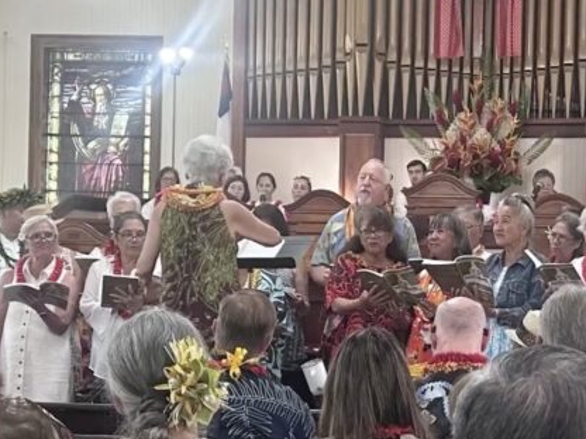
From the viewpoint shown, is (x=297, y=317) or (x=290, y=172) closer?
(x=297, y=317)

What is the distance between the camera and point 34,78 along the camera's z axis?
1253cm

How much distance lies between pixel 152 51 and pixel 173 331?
993 centimetres

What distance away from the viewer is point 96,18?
12.4 metres

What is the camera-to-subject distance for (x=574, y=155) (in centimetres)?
1017

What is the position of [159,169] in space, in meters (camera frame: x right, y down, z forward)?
(-1.34, -0.51, 12.27)

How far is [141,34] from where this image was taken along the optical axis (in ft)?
40.3

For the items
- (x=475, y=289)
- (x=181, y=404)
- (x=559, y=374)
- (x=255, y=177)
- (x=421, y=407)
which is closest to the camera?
(x=559, y=374)

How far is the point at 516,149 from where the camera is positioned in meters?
9.70

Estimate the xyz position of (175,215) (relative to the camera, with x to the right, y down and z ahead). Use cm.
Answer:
(-48, -1, 494)

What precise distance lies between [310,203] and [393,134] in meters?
1.90

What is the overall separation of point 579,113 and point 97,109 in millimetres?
5064

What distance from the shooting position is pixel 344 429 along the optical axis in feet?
9.63

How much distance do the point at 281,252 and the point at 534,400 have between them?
4919 millimetres

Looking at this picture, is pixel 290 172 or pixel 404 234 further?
pixel 290 172

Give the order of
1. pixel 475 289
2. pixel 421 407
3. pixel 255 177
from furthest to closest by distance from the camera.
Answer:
pixel 255 177, pixel 475 289, pixel 421 407

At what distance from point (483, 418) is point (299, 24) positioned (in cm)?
942

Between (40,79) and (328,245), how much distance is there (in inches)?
299

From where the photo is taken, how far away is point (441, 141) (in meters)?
9.14

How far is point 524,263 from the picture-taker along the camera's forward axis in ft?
17.1

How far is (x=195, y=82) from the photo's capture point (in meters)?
12.1

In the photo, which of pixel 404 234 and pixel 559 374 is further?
pixel 404 234

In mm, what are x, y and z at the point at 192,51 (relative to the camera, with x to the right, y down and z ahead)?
(-995, -1692, 12074)
